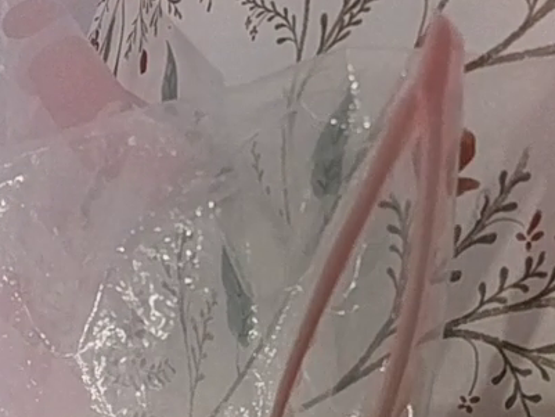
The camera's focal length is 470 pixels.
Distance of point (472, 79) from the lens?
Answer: 8.4 centimeters
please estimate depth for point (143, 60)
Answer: 18.8 centimeters
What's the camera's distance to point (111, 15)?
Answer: 22.1 centimeters
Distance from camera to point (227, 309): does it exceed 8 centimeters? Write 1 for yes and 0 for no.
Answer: 1
